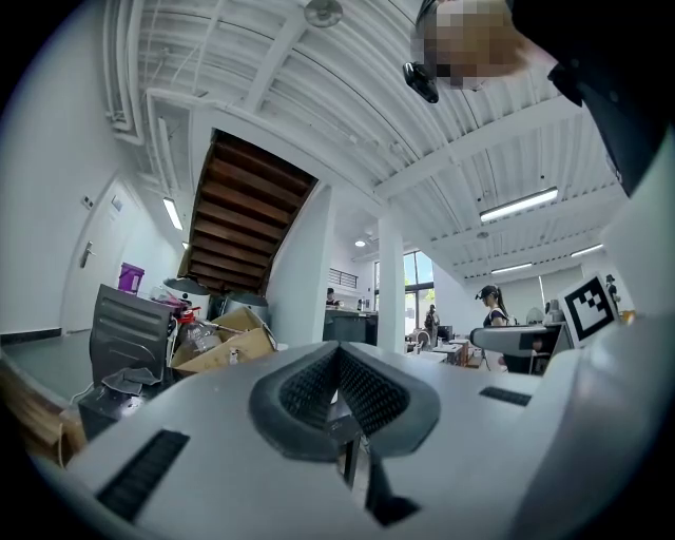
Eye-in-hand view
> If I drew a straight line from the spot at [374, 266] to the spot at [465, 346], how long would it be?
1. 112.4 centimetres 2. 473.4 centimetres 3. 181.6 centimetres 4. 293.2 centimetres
2
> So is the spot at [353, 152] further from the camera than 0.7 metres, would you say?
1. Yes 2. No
1
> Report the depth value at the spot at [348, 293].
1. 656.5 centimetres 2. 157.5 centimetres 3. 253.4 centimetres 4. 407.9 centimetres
1
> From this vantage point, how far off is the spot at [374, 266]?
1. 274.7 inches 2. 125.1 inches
1
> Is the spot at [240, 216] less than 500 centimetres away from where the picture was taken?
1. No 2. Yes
2
